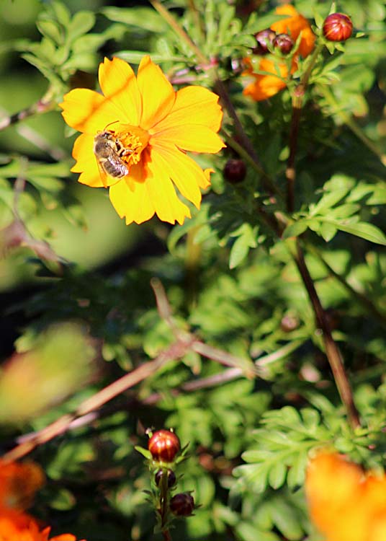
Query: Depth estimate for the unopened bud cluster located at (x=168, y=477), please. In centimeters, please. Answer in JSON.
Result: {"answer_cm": 30.3}
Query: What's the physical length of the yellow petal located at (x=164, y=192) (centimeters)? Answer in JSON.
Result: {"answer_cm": 2.2}
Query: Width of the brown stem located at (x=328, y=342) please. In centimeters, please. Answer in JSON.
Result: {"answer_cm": 0.3}
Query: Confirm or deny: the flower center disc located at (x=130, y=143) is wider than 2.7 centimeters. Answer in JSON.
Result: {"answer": false}
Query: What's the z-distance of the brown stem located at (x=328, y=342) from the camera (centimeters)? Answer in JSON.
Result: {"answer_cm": 35.5}
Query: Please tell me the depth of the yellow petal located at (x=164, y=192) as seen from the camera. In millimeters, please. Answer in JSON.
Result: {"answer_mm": 324}
